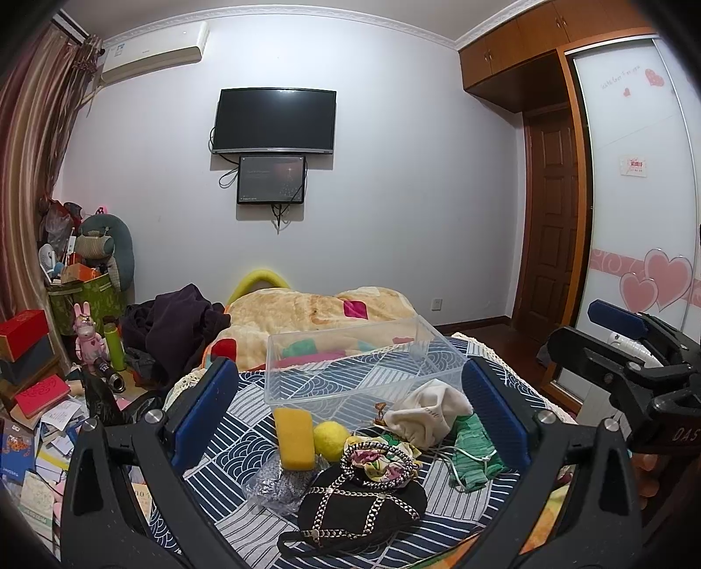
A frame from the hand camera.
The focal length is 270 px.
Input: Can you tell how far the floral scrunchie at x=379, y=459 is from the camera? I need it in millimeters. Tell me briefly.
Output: 214 millimeters.
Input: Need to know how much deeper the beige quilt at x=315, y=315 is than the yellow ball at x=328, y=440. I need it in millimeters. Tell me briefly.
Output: About 631 millimeters further away.
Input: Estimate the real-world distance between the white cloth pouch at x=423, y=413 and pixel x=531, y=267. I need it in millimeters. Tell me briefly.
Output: Around 2345 millimeters.
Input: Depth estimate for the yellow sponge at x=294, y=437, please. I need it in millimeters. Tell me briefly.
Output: About 221 millimeters.
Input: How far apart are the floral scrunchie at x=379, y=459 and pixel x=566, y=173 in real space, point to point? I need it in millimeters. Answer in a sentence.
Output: I'd say 2366 millimeters.
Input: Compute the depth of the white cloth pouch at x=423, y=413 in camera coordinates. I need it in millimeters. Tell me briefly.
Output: Around 245 millimeters.
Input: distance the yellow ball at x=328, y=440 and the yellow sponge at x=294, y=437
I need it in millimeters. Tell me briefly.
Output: Looks like 47 millimeters.
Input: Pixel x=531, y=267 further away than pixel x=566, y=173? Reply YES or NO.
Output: YES
